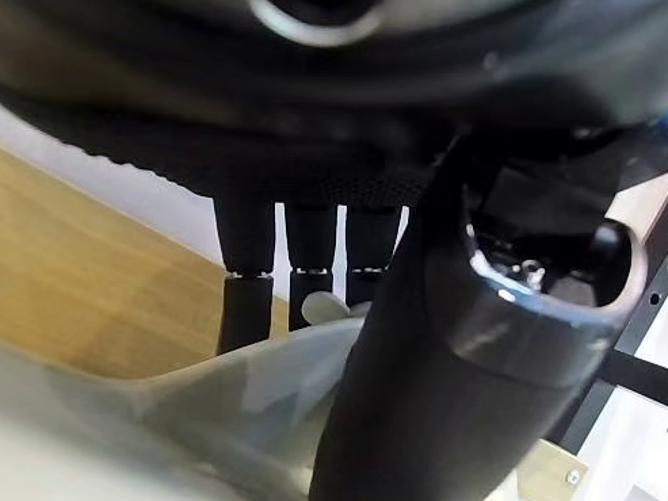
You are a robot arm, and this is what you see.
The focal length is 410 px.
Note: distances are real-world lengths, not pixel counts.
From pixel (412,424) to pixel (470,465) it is 12 millimetres.
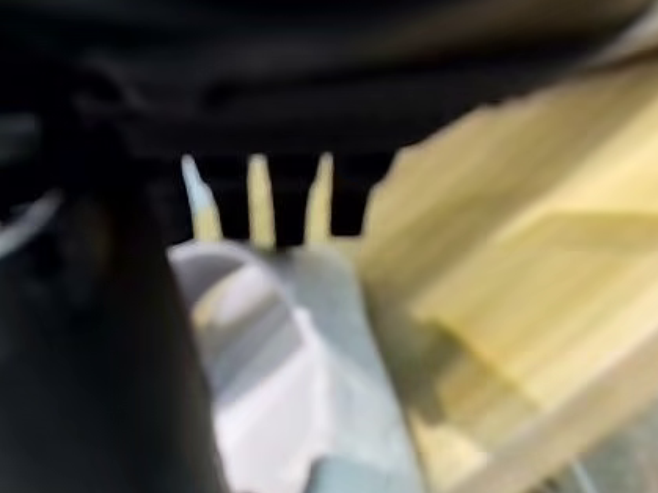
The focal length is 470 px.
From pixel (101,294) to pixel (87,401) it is 14 millimetres.
